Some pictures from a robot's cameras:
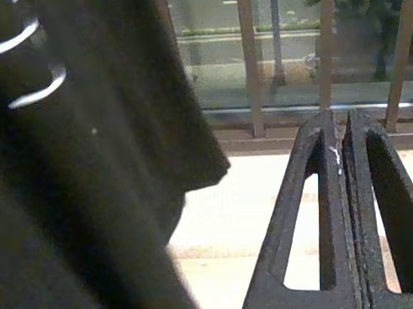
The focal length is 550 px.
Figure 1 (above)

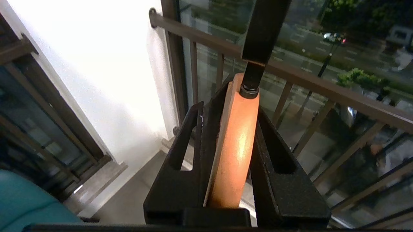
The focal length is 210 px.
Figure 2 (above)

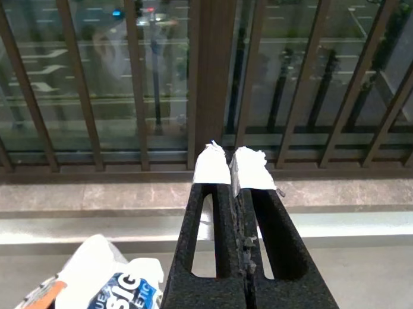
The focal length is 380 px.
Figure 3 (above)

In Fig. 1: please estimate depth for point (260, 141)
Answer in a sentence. It's roughly 41 inches from the lens.
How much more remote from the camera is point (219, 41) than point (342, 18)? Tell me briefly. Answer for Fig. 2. Something like 10 inches.
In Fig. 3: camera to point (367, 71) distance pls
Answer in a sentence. Point (367, 71) sits about 35 inches away.
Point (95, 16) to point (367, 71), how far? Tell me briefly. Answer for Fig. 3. Close to 24 inches.
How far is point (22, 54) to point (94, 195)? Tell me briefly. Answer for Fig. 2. Estimated: 37 inches.
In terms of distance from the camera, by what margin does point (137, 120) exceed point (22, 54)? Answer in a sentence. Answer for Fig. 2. The gap is 22 inches.
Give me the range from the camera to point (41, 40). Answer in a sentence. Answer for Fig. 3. It's 32 inches away.
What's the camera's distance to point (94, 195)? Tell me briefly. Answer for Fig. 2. About 52 inches from the camera.
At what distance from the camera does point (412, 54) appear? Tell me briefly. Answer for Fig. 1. About 35 inches.
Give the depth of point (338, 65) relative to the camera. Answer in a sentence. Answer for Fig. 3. The depth is 35 inches.
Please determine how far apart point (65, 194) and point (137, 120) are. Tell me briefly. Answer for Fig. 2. Straight line: 25 inches.
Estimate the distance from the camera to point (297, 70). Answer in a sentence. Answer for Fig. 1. Point (297, 70) sits about 38 inches away.
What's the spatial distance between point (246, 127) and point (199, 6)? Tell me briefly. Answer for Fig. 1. Around 11 inches, point to point.
